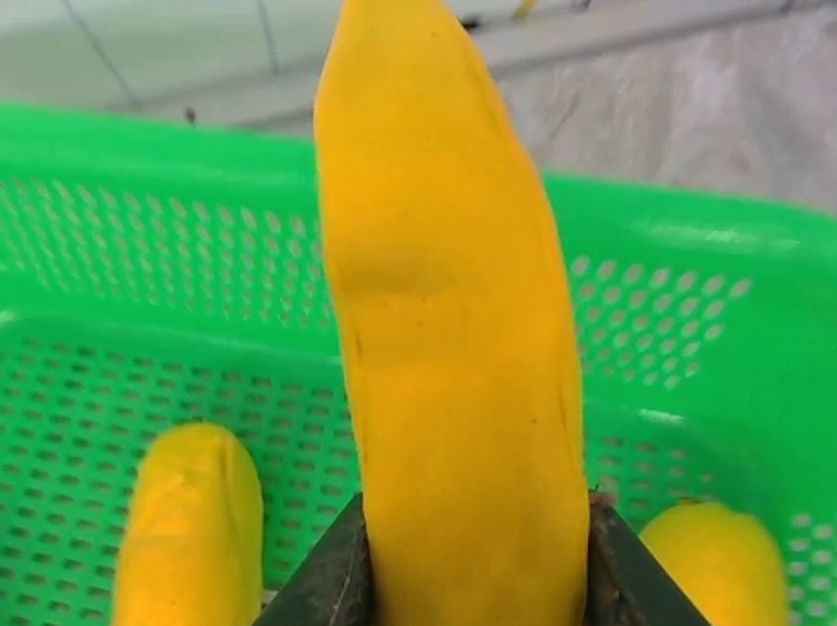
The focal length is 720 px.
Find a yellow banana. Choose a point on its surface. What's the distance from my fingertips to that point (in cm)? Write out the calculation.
Where the fingertips would meet: at (478, 531), depth ≈ 9.5 cm
Yellow banana: at (445, 277), depth ≈ 7.4 cm
Ahead = object depth - fingertip depth = 7.4 - 9.5 = -2.1 cm
Right of the fingertips ≈ -0.4 cm
Down from the fingertips ≈ -3.4 cm
Distance = √(ahead² + right² + down²) = √((-2.1)² + (-0.4)² + (-3.4)²) = 4.0 cm
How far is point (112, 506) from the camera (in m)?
0.249
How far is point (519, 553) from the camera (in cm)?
7.3
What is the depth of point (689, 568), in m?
0.197
